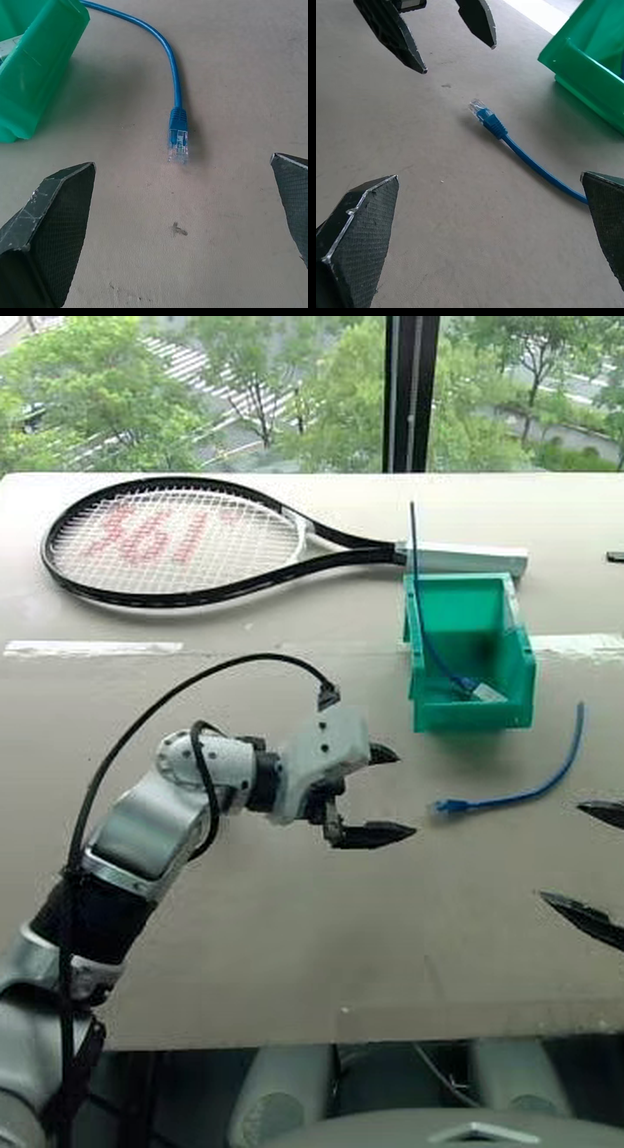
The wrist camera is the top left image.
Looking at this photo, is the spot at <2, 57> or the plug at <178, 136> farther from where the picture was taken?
spot at <2, 57>
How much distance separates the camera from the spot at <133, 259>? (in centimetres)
12.2
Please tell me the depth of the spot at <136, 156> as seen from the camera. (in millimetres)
156
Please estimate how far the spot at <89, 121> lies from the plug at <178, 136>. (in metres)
0.062
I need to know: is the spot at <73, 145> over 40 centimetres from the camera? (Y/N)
N
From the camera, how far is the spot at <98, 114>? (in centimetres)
17.7
